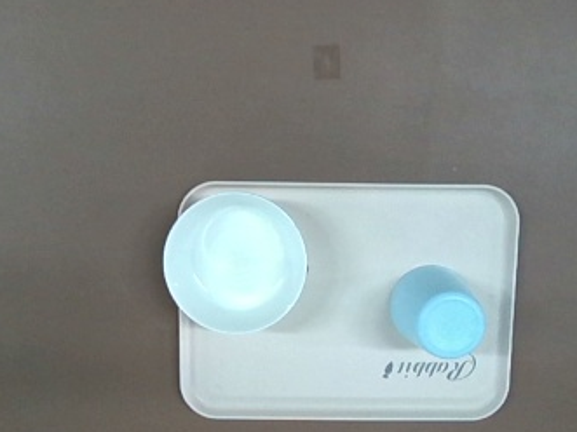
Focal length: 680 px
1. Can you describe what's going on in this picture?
A pale rectangular tray with rounded corners rests on a plain brownish surface. On it are a whitish bowl at the left and a light blue cup turned upside down at the right. Dark lettering is printed on the tray near the cup.
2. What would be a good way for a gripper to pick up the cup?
Close the gripper gently around the sides of the cup and lift it straight up.
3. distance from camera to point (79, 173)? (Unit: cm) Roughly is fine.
61
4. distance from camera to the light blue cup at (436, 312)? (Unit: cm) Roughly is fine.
54
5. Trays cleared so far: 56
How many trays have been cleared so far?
So far, 56 trays have been cleared.
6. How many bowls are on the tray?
Just one bowl.
